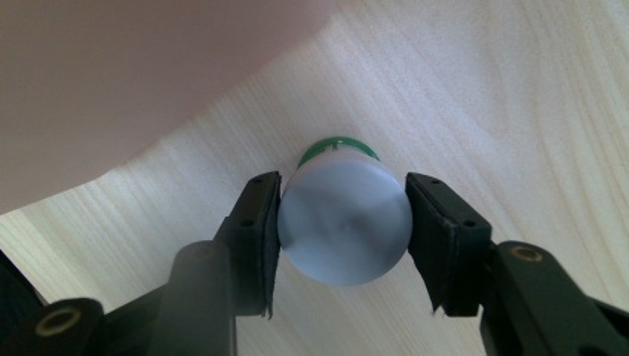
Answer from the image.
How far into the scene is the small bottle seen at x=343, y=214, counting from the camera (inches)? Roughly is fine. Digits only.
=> 3
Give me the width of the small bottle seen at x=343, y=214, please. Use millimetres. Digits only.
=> 36
